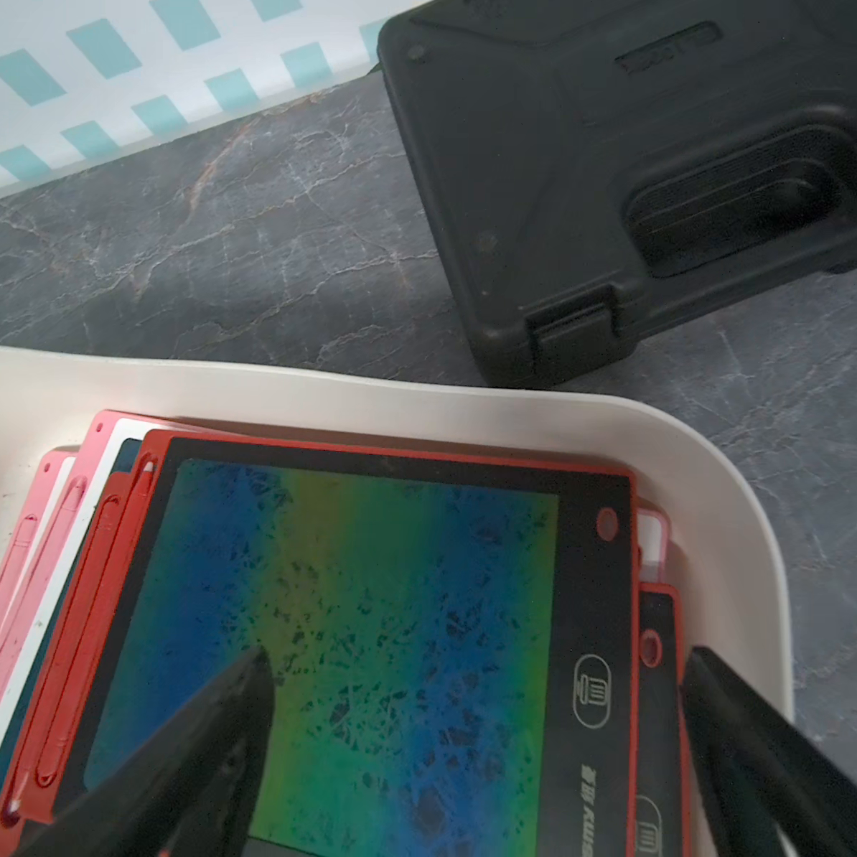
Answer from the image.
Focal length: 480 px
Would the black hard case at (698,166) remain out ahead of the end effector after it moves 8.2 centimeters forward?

yes

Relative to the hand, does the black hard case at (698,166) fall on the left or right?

Relative to the gripper, the black hard case at (698,166) is on the right.

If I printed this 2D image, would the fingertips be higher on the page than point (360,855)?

Yes.

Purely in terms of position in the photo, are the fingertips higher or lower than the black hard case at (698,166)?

In the photo, the fingertips appear lower than the black hard case at (698,166).

